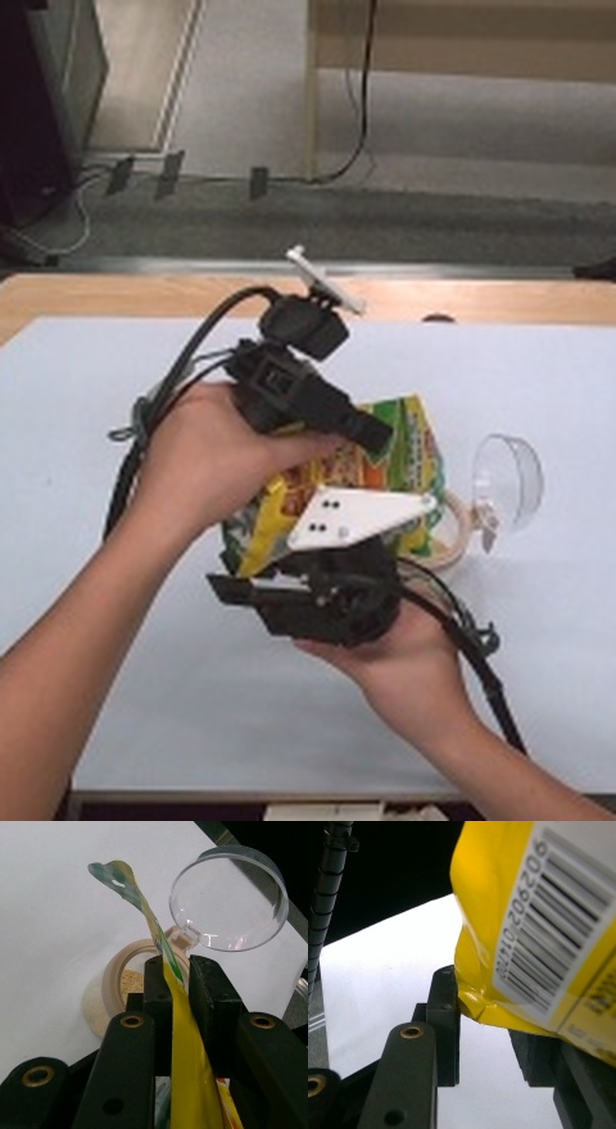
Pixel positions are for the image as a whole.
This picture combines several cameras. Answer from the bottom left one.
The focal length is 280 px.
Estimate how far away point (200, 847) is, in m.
0.407
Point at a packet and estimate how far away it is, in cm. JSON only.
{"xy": [187, 1046], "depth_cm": 8.2}
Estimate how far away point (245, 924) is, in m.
0.203
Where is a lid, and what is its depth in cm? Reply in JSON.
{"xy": [228, 898], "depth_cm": 19.8}
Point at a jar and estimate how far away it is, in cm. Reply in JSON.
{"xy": [120, 985], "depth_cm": 20.3}
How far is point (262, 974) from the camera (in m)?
0.394
